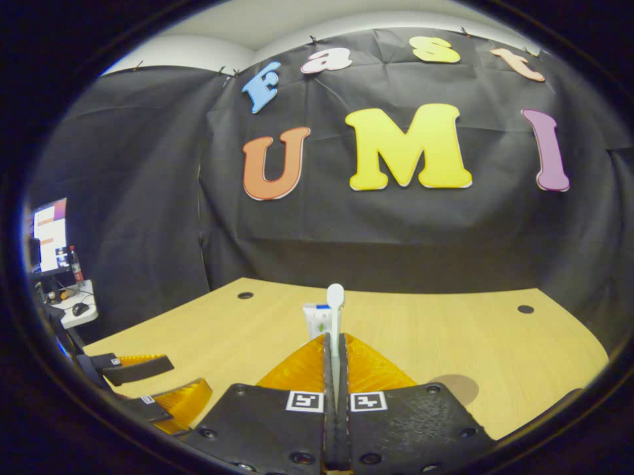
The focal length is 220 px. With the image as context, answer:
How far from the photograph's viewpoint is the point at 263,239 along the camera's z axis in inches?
29.20

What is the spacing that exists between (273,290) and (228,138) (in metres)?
0.764

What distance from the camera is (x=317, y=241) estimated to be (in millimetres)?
645

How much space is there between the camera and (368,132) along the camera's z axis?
0.562 m

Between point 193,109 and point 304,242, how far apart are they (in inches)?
36.66

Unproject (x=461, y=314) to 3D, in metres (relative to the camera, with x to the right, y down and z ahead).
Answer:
(0.347, 0.212, 0.391)

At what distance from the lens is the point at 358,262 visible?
0.601 m

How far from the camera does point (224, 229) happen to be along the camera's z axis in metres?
0.834

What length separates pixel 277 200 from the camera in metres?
0.715

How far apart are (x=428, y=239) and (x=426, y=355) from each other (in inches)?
13.45

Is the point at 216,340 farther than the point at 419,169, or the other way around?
the point at 419,169

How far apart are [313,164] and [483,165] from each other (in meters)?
0.519

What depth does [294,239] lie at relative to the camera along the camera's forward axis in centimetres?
68.2

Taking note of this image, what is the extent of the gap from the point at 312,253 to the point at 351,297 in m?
0.196

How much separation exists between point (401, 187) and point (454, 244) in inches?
9.15

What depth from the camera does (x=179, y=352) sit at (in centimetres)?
32.1

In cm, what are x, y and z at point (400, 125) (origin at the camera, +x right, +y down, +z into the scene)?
(24.0, -38.5, 51.4)

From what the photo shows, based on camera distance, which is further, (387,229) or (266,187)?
(266,187)

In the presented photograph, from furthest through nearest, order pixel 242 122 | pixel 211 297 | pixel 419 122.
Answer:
pixel 242 122 > pixel 211 297 > pixel 419 122

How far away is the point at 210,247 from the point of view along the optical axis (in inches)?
33.43

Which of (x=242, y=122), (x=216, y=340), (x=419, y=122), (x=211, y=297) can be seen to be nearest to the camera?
(x=216, y=340)

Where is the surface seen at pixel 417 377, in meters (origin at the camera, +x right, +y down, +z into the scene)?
(0.156, 0.259, 0.242)
